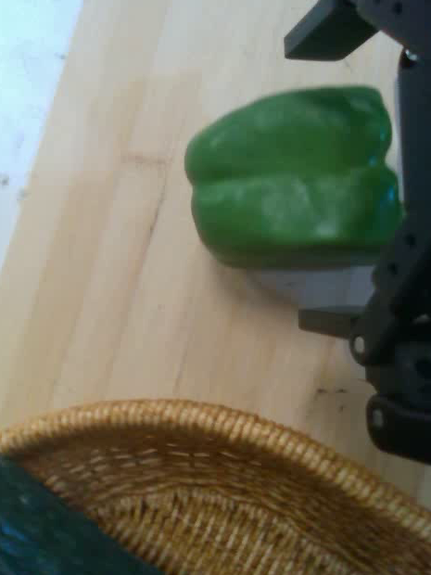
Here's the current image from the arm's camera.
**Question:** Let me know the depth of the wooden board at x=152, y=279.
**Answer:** 10.4 inches.

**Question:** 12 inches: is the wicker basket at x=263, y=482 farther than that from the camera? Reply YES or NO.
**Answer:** NO.

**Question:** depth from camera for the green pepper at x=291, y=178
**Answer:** The green pepper at x=291, y=178 sits about 7.6 inches away.

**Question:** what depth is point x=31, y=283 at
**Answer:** The camera is 10.8 inches from point x=31, y=283.

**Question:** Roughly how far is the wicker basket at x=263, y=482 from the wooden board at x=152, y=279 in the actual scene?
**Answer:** roughly 4.0 inches

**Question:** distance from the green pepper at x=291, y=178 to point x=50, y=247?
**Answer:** Around 5.3 inches.

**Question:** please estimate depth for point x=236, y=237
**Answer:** Roughly 8.0 inches from the viewpoint.

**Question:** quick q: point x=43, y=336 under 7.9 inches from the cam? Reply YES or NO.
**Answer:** NO.

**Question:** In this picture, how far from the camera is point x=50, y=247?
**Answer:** It's 10.8 inches away.

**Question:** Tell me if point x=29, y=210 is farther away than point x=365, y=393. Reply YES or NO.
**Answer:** YES.

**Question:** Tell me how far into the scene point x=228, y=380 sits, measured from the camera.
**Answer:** It's about 9.9 inches away.

